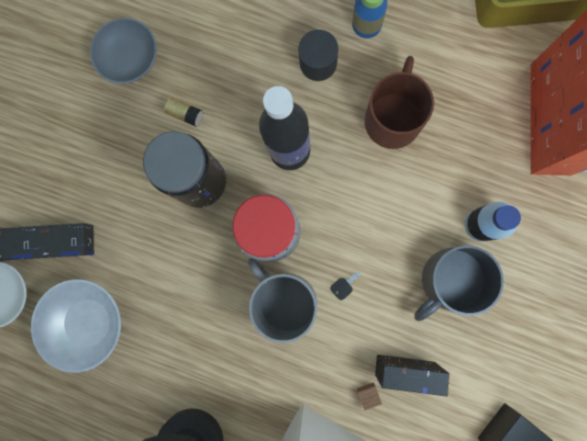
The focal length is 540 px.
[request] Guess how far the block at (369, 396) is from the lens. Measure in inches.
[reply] 28.3
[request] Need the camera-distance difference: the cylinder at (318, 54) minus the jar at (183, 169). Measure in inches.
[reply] 4.2
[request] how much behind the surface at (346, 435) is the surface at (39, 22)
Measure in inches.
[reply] 4.3
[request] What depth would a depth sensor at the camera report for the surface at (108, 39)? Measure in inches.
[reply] 31.5
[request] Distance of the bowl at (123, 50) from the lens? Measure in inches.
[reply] 31.6
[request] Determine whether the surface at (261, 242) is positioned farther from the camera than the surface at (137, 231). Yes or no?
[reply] no
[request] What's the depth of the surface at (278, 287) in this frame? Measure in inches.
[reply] 29.9
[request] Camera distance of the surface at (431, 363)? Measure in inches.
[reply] 28.5
